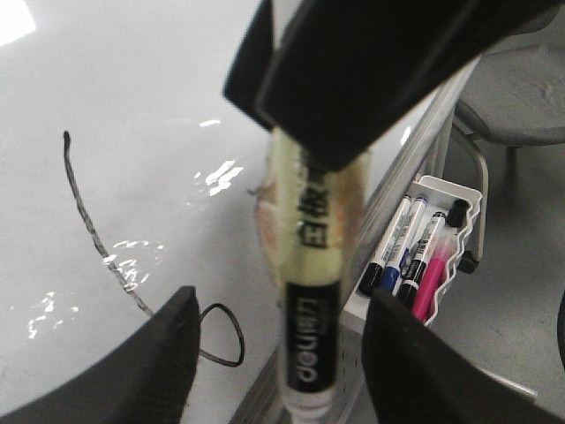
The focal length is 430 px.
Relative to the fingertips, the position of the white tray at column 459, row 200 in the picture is higher.
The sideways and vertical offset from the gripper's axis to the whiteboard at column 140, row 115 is 6 cm to the left and 4 cm up.
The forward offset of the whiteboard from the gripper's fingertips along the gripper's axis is 10 cm.
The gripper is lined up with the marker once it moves 1 cm to the right and 2 cm up.
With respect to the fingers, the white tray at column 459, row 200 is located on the right.
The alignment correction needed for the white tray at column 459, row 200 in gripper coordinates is 21 cm to the right and 11 cm down.
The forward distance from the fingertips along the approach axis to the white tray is 38 cm.
